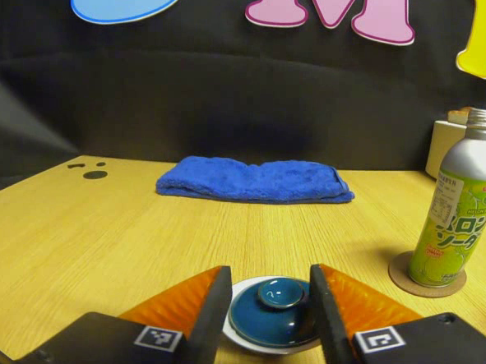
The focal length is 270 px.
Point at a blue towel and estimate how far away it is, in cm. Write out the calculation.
Pixel: (285, 182)
Opposite edges: (161, 176), (346, 184)
Size in the image = sqrt((346 - 161)^2 + (184 - 176)^2) = 185 px
Real size: about 33.2 cm
Distance = focal length * real size / size in the image = 270 * 33.2 / 185 = 48.5 cm
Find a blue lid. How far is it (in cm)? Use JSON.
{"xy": [270, 319], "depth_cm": 11.4}
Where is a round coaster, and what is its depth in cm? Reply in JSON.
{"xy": [399, 265], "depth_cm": 23.9}
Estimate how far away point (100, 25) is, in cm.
42.1
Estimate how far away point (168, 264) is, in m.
0.235
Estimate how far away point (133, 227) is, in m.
0.300
